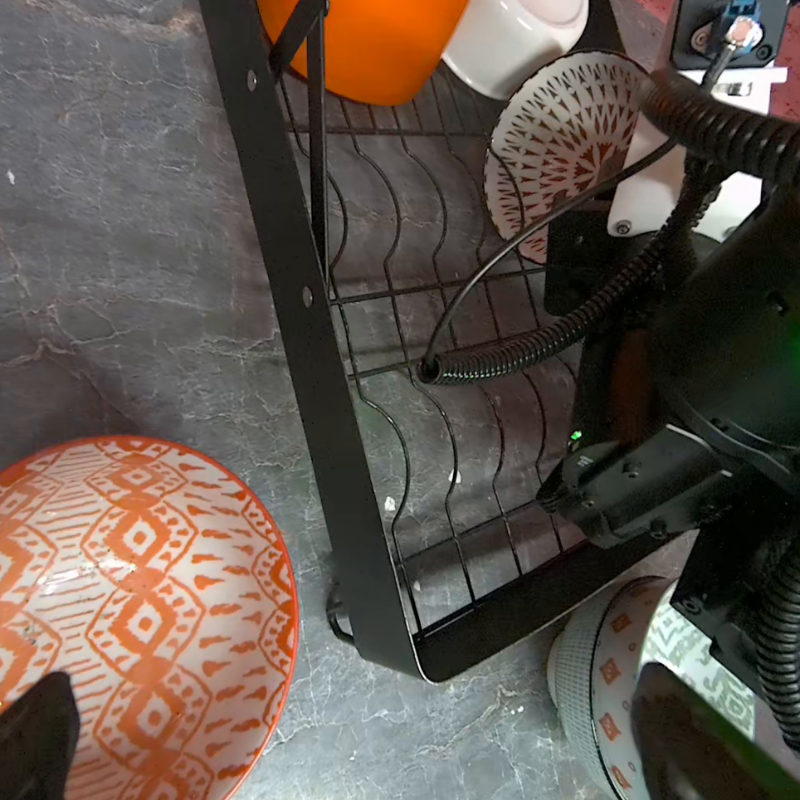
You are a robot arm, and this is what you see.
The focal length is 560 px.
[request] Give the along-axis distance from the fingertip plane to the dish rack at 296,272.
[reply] approx. 7.0 in
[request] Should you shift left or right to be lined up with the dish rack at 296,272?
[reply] left
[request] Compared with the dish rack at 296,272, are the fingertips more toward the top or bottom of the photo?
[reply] bottom
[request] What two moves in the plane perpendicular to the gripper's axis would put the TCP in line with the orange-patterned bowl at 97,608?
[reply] left: 3.7 in, down: 3.1 in
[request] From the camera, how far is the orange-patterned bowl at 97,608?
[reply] approx. 8.2 in
